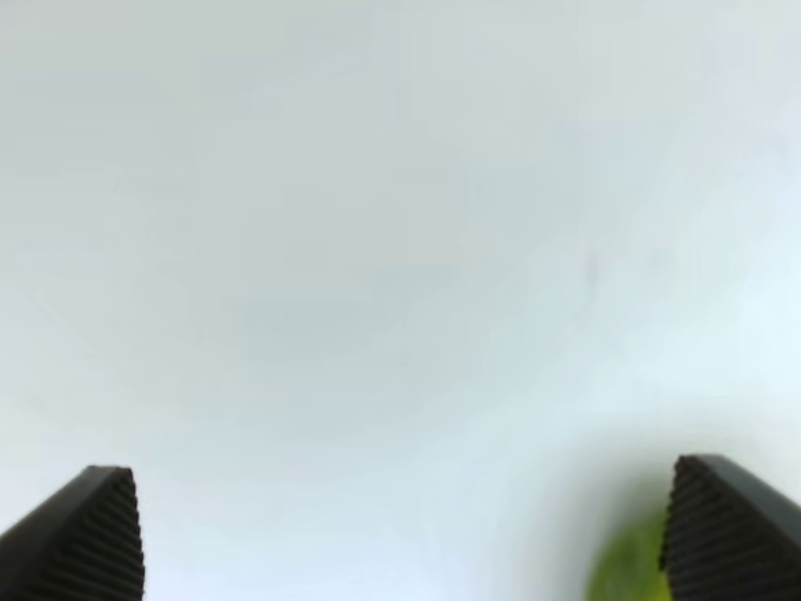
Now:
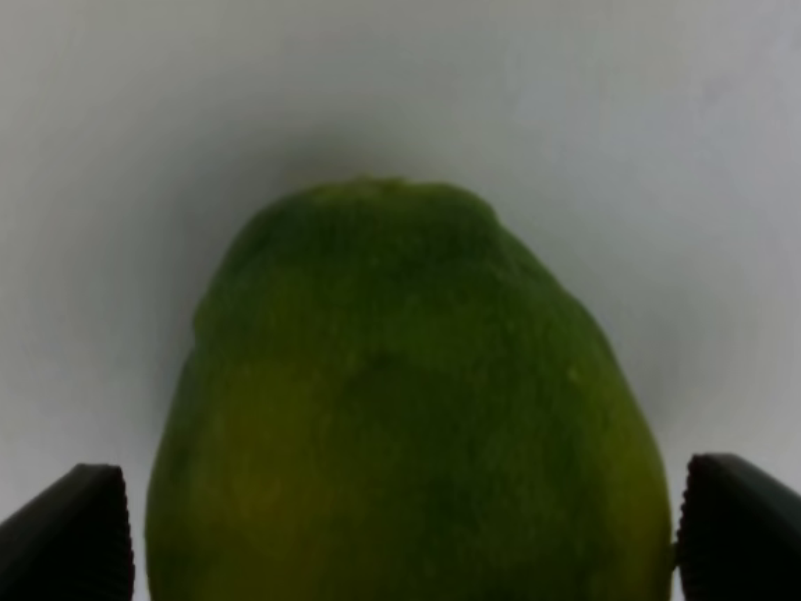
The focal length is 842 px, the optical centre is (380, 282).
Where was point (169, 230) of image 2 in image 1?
[574, 490]
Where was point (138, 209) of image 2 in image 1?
[562, 476]
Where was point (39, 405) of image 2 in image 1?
[475, 570]
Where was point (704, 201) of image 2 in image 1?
out of view
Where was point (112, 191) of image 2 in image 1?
[552, 465]
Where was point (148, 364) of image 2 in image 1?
[541, 560]
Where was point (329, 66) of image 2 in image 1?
[676, 427]
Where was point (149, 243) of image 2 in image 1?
[562, 495]
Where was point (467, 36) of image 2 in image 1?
[747, 427]
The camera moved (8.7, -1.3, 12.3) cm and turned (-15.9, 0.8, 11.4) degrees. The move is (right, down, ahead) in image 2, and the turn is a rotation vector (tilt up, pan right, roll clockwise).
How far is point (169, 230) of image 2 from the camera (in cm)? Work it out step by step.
Same point in image 1: (574, 490)
Lens distortion: small
Without the rotation = (574, 490) rotated by (15.9, -0.8, -11.4) degrees = (571, 214)
Disparity in x = 571 - 169 = 402 px
Pixels from centre = 571 - 380 = 191 px
Depth = (focal length * move right - pixels from centre * move ahead) / disparity = (842 * 8.7 - 191 * 12.3) / 402 = (7325.4 - 2349.3) / 402 = 4976.1 / 402 = 12.4 cm
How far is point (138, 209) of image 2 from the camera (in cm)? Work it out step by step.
Same point in image 1: (562, 476)
Lens distortion: small
Without the rotation = (562, 476) rotated by (15.9, -0.8, -11.4) degrees = (557, 203)
Disparity in x = 557 - 138 = 419 px
Pixels from centre = 557 - 380 = 177 px
Depth = (focal length * move right - pixels from centre * move ahead) / disparity = (842 * 8.7 - 177 * 12.3) / 419 = (7325.4 - 2177.1) / 419 = 5148.3 / 419 = 12.3 cm
